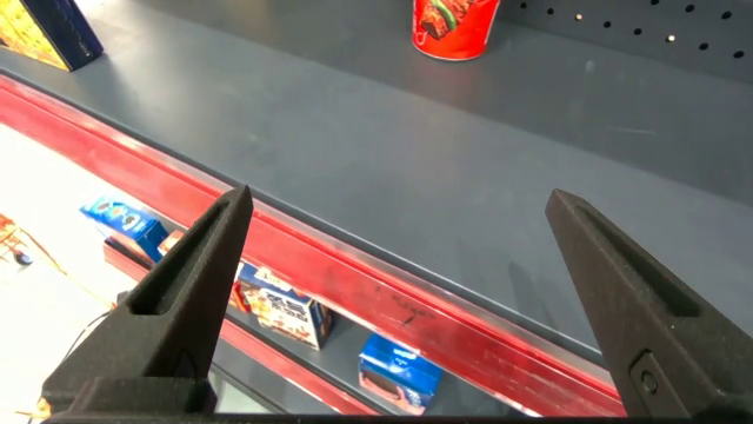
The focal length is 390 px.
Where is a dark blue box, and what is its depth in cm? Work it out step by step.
Pixel: (398, 375)
Endpoints: (361, 353), (433, 395)
Size in the image = √((433 - 361)² + (395 - 353)²) = 83 px
Physical size ≈ 9.1 cm
Distance from the camera = focal length × physical size / size in the image = 390 × 9.1 / 83 = 42.8 cm
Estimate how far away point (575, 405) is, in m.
0.187
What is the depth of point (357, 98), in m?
0.292
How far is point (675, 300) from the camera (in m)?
0.081
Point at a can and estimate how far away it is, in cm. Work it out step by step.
Pixel: (451, 21)
Endpoints: (412, 30), (490, 30)
Size in the image = 490 - 412 = 78 px
Physical size ≈ 6.5 cm
Distance from the camera = focal length × physical size / size in the image = 390 × 6.5 / 78 = 32.5 cm
